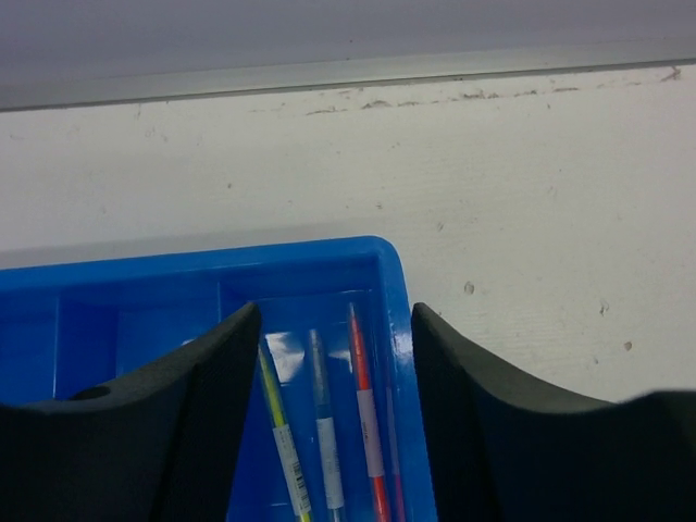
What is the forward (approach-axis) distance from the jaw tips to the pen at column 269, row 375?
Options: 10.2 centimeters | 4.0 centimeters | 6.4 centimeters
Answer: 4.0 centimeters
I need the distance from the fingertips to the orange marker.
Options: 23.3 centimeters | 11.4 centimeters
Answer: 11.4 centimeters
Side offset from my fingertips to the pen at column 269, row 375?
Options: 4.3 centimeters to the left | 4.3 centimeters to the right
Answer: 4.3 centimeters to the left
